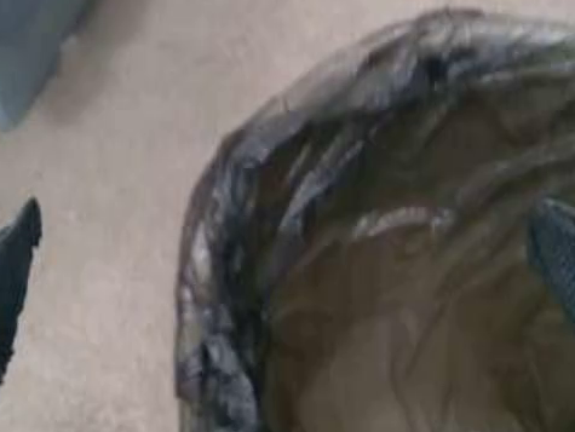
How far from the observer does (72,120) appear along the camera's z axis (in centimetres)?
68.0

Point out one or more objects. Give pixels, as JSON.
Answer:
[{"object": "trash bin", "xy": [426, 318]}]

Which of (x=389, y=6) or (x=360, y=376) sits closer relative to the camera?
(x=360, y=376)

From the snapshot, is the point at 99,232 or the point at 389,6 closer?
the point at 99,232

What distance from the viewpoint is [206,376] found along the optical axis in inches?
8.04

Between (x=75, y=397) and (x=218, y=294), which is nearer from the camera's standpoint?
(x=218, y=294)

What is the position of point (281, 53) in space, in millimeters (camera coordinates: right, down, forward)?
(-9, -144, 706)

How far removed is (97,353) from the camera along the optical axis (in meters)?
0.534

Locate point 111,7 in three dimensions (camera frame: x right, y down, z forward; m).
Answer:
(-0.236, -0.209, 0.773)

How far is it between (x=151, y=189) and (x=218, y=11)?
8.96 inches

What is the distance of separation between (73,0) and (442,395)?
55.8 cm

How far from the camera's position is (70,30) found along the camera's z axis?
75.1 cm

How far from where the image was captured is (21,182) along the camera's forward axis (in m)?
0.638

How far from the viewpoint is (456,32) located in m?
0.290

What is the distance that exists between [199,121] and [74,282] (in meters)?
0.195

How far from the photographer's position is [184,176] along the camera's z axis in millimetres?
628

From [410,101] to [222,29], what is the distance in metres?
0.489

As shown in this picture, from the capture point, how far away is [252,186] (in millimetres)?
261
